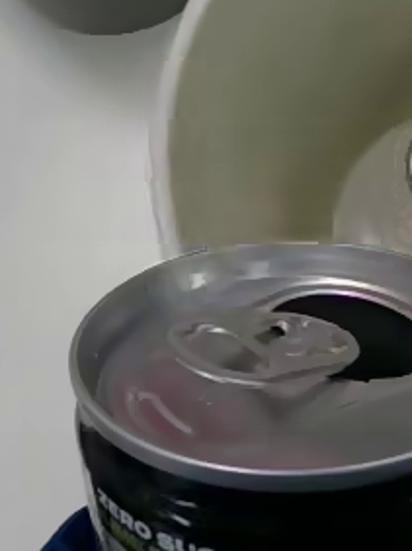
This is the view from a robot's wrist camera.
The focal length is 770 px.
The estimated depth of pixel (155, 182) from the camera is 9in.
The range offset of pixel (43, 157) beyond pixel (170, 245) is 11in.
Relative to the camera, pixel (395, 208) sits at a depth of 17in.
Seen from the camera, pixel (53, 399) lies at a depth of 19in.
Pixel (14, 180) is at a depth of 19in.
